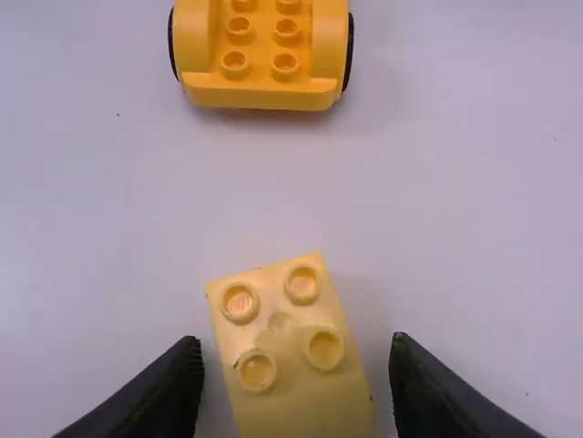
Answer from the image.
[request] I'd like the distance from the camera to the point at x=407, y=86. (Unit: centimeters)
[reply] The camera is 14.1 cm from the point at x=407, y=86.
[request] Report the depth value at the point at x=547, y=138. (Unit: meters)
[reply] Roughly 0.134 m from the viewpoint.
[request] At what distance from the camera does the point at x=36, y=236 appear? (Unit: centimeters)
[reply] Looks like 11.3 cm.
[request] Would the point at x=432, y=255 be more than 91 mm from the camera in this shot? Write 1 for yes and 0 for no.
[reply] 1
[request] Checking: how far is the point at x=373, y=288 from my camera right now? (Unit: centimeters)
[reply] Its depth is about 11.0 cm.
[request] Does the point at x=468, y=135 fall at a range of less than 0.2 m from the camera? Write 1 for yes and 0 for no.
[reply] 1
